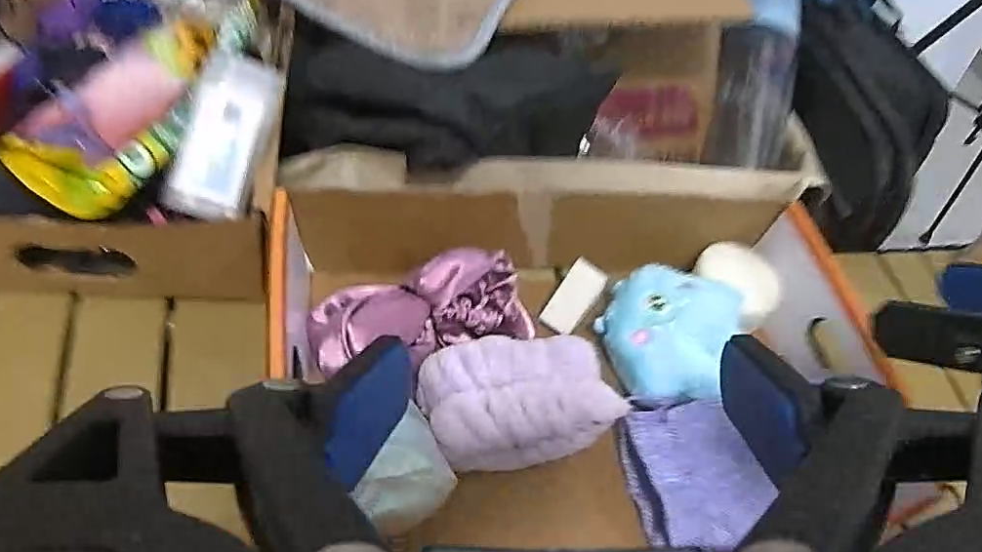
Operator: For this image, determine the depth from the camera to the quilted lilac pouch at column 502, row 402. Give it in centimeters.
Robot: Around 32.9 centimeters
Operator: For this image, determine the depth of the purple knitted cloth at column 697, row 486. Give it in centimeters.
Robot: Around 33.7 centimeters
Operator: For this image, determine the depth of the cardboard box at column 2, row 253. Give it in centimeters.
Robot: Around 29.6 centimeters
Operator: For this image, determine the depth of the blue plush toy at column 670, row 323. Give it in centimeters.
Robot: Around 39.9 centimeters
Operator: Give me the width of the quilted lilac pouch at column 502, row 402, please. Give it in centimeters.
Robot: Around 6.5 centimeters
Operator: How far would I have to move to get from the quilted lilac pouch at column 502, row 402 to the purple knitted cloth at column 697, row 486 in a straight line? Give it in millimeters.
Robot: Around 107 millimeters
